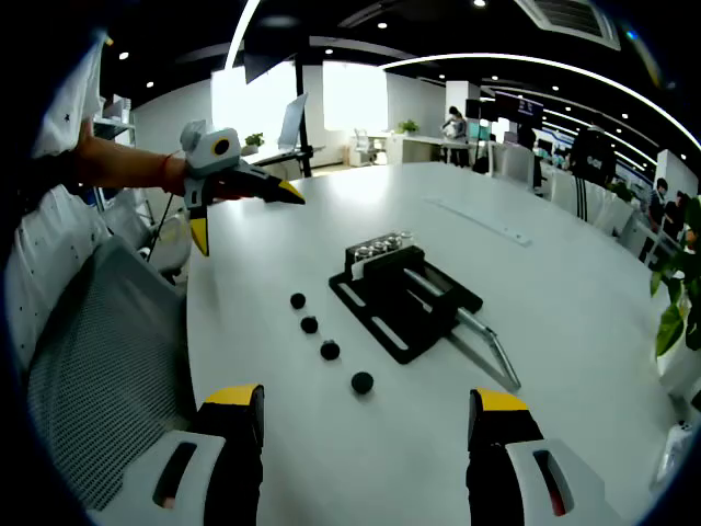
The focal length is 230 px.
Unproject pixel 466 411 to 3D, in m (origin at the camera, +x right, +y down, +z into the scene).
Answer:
(0.090, 0.113, 0.161)

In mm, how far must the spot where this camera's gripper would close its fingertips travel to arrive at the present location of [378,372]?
79

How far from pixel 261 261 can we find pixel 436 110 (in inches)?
264.79

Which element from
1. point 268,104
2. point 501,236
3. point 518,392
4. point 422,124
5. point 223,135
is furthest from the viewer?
point 422,124

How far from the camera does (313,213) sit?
1.661ft

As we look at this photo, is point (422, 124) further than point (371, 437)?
Yes

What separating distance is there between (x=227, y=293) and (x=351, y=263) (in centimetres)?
18.0

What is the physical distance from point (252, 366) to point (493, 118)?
4337 millimetres

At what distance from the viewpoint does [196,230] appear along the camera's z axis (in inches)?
9.82

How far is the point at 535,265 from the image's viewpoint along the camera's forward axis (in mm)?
334

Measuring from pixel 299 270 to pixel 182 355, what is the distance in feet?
0.691

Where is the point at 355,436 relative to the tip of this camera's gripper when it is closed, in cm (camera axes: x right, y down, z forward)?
(-0.8, 6.0, 2.6)

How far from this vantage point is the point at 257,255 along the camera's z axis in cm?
36.6

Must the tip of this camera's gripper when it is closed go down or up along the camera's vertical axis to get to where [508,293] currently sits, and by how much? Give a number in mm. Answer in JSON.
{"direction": "up", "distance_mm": 43}

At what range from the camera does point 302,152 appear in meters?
0.812

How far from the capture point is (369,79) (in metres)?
3.738

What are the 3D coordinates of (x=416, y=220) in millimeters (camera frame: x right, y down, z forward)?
(118, -123, 465)

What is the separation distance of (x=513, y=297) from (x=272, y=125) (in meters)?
4.605

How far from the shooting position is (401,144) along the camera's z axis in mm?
3479

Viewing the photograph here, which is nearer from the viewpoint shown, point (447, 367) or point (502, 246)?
point (447, 367)

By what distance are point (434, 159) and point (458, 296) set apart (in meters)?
4.574

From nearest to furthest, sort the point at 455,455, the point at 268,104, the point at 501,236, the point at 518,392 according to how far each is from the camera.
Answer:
the point at 455,455 → the point at 518,392 → the point at 501,236 → the point at 268,104

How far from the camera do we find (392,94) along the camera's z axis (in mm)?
4164

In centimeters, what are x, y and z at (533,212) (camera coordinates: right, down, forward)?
(56.1, -22.0, 57.6)

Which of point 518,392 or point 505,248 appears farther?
point 505,248

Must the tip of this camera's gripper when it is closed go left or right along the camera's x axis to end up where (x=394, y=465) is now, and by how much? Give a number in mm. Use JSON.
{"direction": "right", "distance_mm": 21}

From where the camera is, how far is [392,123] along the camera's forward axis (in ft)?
15.050
